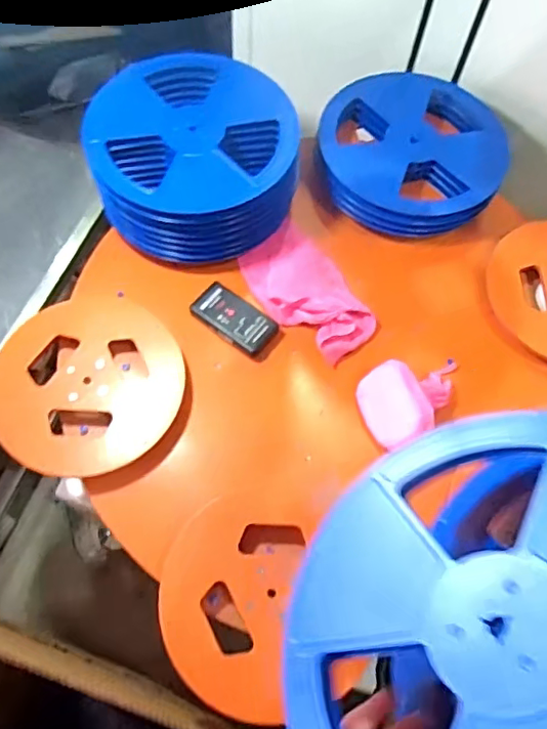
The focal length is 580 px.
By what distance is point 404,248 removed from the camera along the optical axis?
40.32 inches

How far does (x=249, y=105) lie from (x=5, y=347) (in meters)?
0.513

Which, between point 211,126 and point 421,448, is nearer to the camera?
point 421,448

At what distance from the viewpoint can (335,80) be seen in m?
1.145

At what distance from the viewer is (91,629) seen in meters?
1.222

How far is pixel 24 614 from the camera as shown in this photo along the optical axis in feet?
3.818

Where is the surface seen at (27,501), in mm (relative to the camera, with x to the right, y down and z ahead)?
(-516, 286, 1213)

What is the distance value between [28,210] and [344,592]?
868 mm

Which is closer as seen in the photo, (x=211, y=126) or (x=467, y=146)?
(x=211, y=126)

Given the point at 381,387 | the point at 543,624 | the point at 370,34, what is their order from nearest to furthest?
the point at 543,624
the point at 381,387
the point at 370,34

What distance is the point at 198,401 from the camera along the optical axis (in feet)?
2.751

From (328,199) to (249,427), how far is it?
43.7cm

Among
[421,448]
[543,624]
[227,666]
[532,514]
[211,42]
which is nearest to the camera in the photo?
[543,624]

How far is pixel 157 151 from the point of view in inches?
33.70

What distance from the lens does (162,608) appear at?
70.9 centimetres

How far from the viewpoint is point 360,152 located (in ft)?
3.147

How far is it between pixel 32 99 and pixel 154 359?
1204 millimetres

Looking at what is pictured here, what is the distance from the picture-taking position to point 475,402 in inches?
37.39

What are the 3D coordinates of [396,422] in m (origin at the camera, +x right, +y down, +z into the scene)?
(0.171, 0.080, 0.804)

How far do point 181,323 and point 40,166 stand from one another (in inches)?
18.24

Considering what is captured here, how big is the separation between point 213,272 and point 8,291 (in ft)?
1.113

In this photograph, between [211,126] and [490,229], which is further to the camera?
[490,229]

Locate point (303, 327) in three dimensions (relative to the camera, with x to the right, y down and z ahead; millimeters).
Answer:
(47, -58, 900)
